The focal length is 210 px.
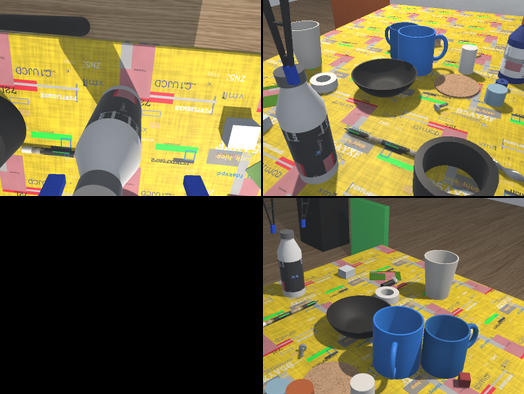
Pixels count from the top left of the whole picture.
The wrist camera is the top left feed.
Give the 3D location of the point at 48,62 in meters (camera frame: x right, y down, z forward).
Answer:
(-0.100, -0.043, 0.259)

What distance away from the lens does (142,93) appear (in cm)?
26.6

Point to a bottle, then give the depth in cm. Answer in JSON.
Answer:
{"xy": [110, 144], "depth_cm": 15.2}

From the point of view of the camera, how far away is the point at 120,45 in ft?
0.81

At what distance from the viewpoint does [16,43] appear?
0.25 m

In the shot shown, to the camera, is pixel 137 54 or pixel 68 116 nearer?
pixel 137 54

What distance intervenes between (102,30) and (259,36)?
29.32 inches

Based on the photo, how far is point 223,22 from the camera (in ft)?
3.26

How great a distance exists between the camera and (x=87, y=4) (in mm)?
997

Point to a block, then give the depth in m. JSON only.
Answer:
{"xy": [240, 133], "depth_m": 0.255}

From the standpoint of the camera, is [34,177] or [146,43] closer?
[146,43]

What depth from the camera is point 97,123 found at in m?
0.17

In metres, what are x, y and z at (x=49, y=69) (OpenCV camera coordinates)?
(-0.099, -0.035, 0.262)

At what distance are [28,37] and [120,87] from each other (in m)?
0.12

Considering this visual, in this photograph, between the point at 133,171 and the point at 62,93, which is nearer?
the point at 133,171

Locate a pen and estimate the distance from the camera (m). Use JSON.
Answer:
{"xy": [48, 151], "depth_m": 0.295}

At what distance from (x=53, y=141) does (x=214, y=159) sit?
0.737 ft

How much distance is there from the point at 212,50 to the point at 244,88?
6.2 centimetres

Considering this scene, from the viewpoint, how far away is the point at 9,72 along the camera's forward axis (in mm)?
266

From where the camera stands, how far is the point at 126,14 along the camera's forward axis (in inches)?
39.53
